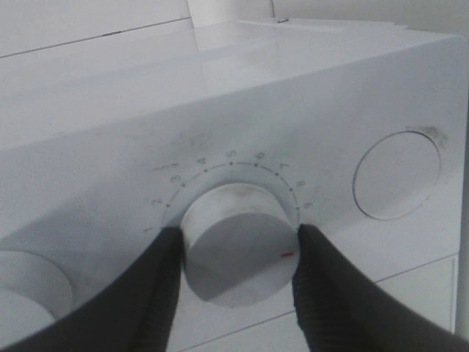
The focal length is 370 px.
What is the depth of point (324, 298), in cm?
8.9
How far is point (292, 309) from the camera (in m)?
0.15
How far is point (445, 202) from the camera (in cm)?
14.4
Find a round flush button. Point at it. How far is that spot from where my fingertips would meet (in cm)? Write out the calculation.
Where the fingertips would meet: at (235, 256), depth ≈ 12.0 cm
Round flush button: at (396, 176), depth ≈ 13.3 cm
Ahead = object depth - fingertip depth = 13.3 - 12.0 = 1.3 cm
Right of the fingertips ≈ 5.8 cm
Down from the fingertips ≈ -2.6 cm
Total distance = √(ahead² + right² + down²) = √(1.3² + 5.8² + (-2.6)²) = 6.5 cm
